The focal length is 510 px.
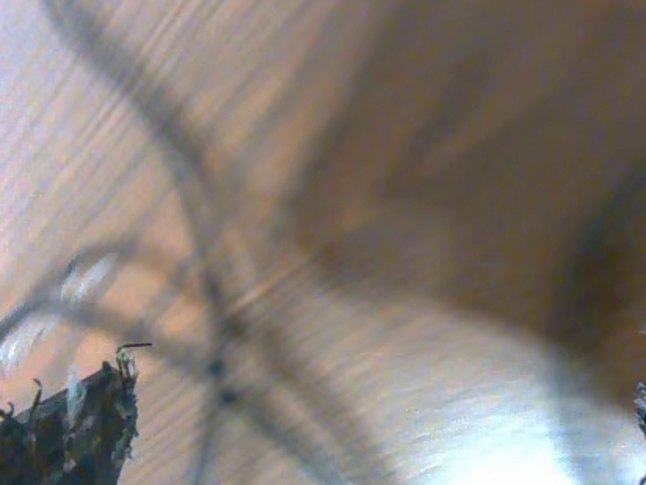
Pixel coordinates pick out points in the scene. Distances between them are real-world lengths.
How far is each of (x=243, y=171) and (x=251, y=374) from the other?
0.06 metres

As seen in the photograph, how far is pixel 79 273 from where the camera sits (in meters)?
0.20

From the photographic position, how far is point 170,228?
0.18 metres

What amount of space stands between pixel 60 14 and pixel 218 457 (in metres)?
0.18

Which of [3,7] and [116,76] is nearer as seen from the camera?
[116,76]

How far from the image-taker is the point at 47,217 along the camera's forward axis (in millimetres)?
212

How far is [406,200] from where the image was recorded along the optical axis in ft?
0.44

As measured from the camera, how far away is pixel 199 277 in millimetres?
171

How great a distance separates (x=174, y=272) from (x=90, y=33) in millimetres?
99

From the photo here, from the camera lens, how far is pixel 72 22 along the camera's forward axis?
0.20 m

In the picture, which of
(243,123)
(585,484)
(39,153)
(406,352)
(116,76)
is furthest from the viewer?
(39,153)

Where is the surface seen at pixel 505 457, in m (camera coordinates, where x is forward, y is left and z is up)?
(0.120, -0.045, -0.052)

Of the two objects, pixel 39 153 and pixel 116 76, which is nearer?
pixel 116 76

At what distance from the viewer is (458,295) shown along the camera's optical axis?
4.97 inches

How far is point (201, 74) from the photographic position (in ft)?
0.56

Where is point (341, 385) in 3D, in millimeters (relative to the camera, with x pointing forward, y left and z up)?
(144, -5, -40)

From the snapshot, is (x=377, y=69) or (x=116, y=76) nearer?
(x=377, y=69)

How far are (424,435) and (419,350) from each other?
0.87 inches

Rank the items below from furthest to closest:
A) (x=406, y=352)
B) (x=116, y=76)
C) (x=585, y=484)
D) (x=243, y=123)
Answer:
1. (x=116, y=76)
2. (x=243, y=123)
3. (x=406, y=352)
4. (x=585, y=484)

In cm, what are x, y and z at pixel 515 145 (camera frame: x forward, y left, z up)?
(11.8, -4.6, 2.3)

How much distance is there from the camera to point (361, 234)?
0.14m

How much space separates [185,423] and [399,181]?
10.8 centimetres

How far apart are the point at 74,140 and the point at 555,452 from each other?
7.66 inches
